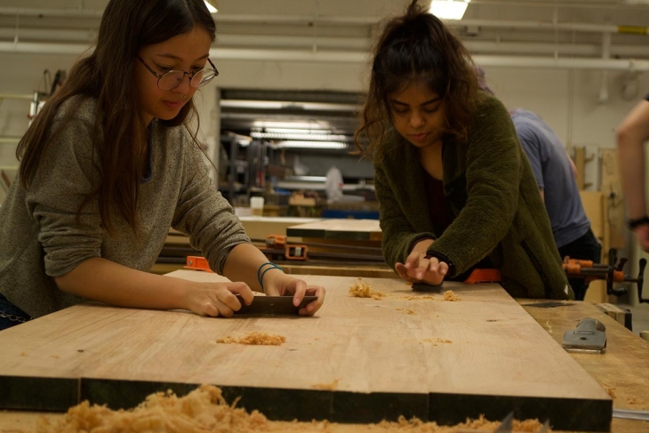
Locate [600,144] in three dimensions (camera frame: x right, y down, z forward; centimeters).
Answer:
(353, -92, 851)

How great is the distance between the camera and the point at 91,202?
1437 mm

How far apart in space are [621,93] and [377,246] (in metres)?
5.86

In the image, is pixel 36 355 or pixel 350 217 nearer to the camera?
pixel 36 355

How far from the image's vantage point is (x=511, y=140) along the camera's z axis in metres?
2.04

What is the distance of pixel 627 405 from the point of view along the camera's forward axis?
1.04 meters

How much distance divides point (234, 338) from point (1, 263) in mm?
671

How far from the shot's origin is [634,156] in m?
1.65

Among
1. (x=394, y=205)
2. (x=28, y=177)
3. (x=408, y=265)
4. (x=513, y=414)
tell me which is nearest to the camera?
(x=513, y=414)

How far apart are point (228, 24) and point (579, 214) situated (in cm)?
682

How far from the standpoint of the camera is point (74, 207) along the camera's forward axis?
1.42m

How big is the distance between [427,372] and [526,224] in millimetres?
1208

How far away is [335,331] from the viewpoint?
1.27 meters

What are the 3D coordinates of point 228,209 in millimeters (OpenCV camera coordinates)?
(-271, -20, 1870)

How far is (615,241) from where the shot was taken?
7941 millimetres

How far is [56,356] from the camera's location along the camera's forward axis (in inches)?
39.5

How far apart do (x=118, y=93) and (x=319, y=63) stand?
7.46 metres

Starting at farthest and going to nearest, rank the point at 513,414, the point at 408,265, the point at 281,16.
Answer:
1. the point at 281,16
2. the point at 408,265
3. the point at 513,414

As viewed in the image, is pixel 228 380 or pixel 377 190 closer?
pixel 228 380

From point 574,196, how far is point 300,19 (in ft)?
18.8

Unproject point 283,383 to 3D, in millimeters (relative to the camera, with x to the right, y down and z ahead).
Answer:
(-55, 223, 888)

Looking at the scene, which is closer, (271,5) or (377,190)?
(377,190)

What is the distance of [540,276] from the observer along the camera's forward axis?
2100 millimetres
